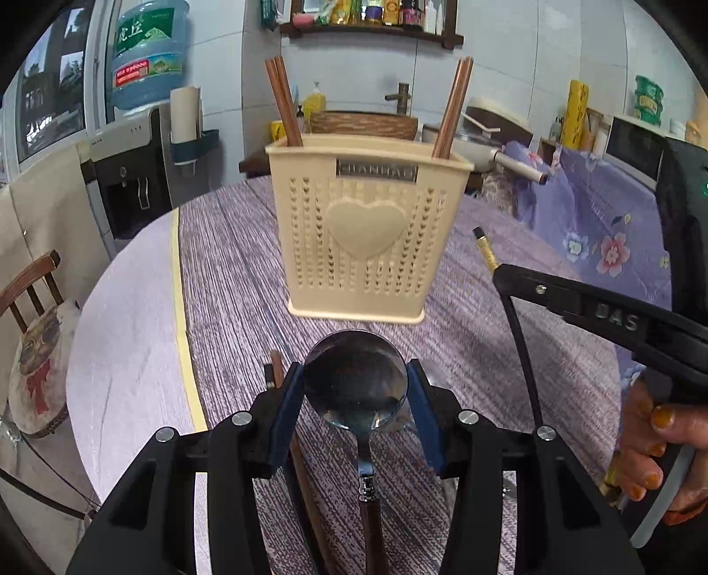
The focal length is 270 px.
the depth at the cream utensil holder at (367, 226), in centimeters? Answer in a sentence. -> Along the camera's viewing axis, the cream utensil holder at (367, 226) is 18.8 centimeters out.
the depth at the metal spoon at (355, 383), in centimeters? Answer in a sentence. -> Along the camera's viewing axis, the metal spoon at (355, 383) is 10.7 centimeters out.
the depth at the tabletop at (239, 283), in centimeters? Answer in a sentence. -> Along the camera's viewing axis, the tabletop at (239, 283) is 28.4 centimeters out.
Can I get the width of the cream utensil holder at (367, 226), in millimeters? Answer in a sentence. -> The cream utensil holder at (367, 226) is approximately 126 millimeters in width.
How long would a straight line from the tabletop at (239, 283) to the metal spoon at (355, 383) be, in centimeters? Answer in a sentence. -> The segment joining the tabletop at (239, 283) and the metal spoon at (355, 383) has a length of 22.5 centimeters.
